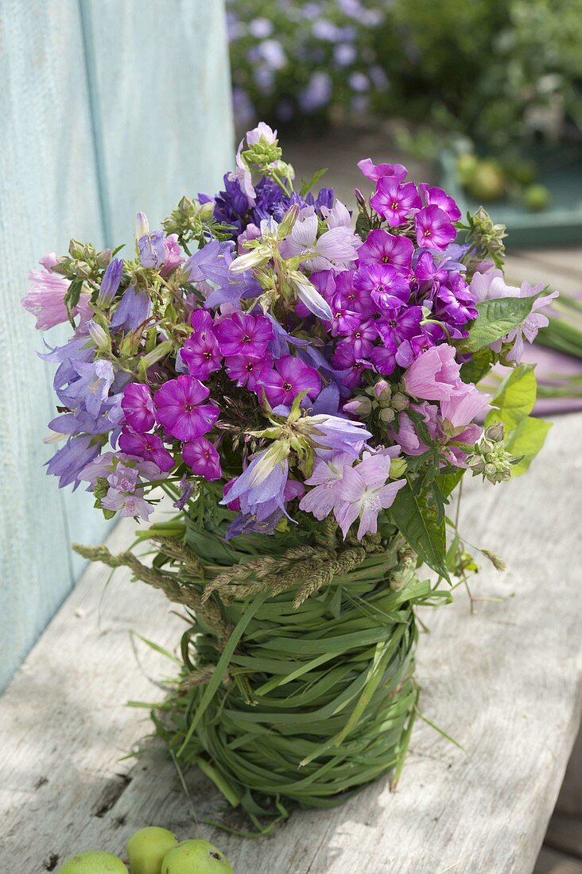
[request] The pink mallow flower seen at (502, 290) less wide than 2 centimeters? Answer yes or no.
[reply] no
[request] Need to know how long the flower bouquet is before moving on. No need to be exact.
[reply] 35 centimeters
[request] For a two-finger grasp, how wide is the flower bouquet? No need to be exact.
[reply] 25 centimeters
